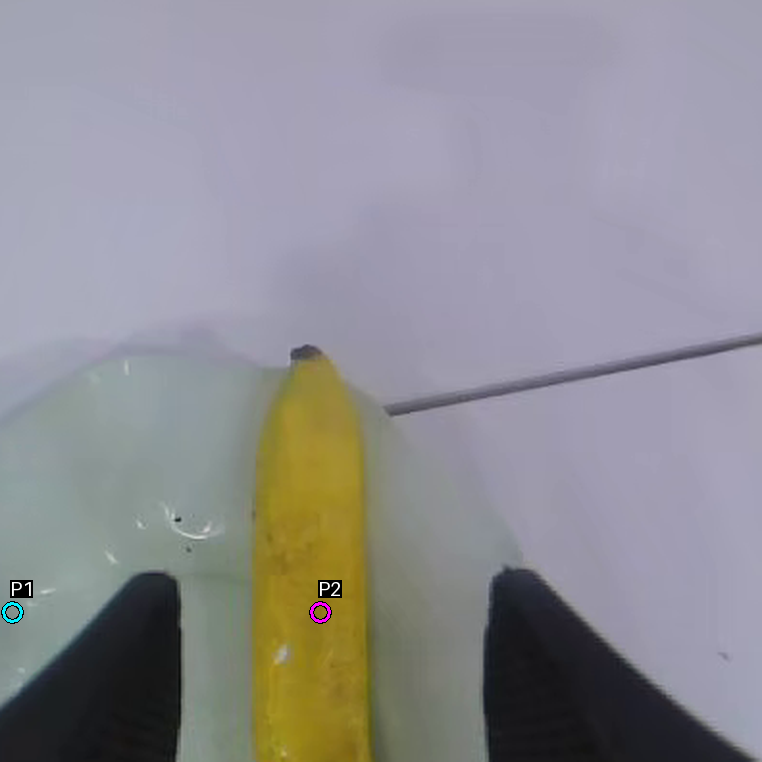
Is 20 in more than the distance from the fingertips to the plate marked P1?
Yes
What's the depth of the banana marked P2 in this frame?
The depth is 11.7 in.
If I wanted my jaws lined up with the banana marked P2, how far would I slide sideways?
Roughly 0.1 in to the left.
